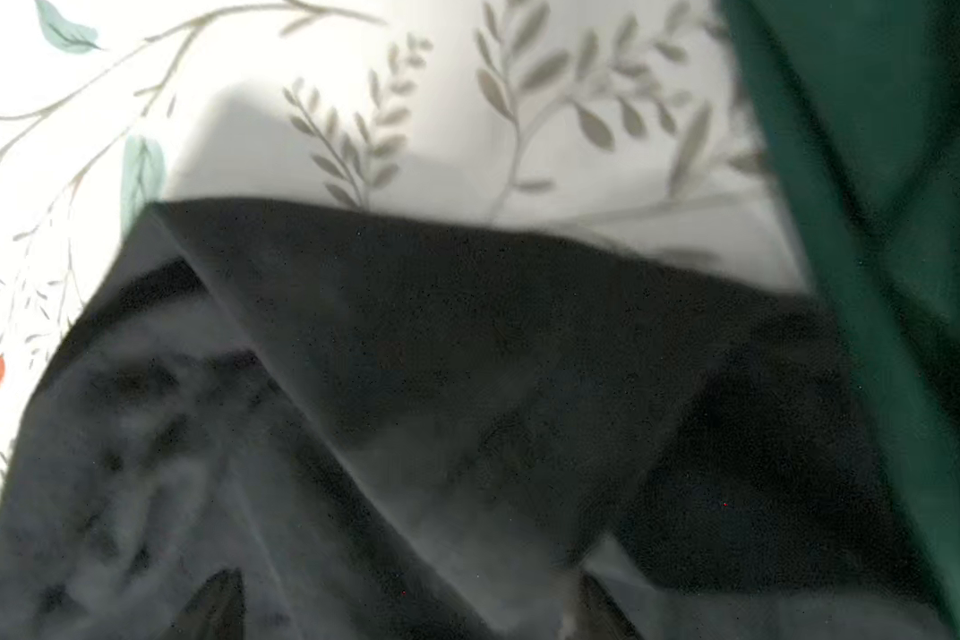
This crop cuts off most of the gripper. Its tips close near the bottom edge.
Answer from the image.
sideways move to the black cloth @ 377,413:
left 3 mm
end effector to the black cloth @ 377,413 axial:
24 mm
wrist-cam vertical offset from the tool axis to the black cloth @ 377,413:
up 16 mm
